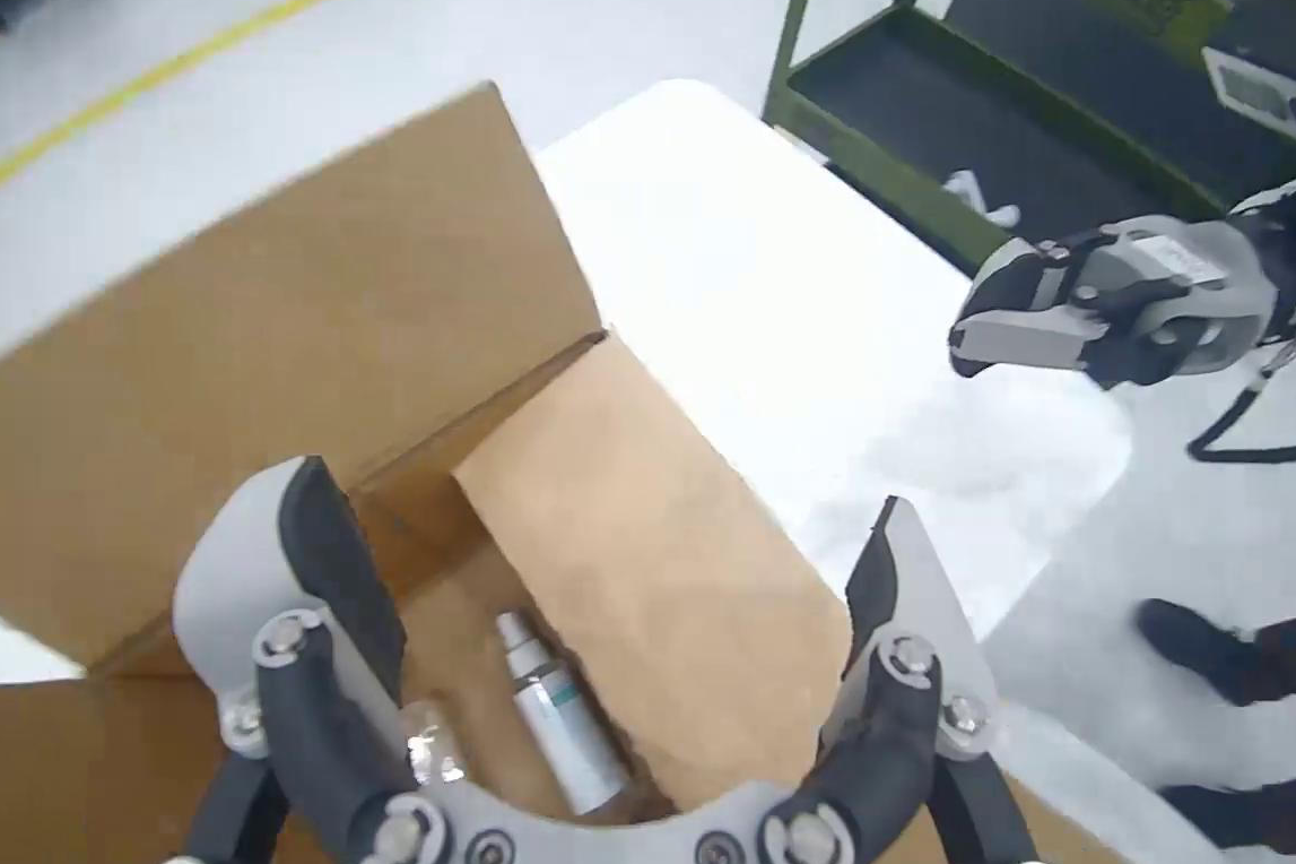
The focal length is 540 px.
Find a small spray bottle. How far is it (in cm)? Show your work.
Pixel: (555, 703)
Edge pixels: (504, 613), (605, 803)
Apparent span = sqrt((605 - 504)^2 + (803 - 613)^2) = 215 px
Real span ≈ 12.4 cm
Depth = focal length * real span / apparent span = 540 * 12.4 / 215 = 31.1 cm
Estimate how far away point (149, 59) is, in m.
1.51
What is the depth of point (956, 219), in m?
0.74
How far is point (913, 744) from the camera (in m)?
0.07
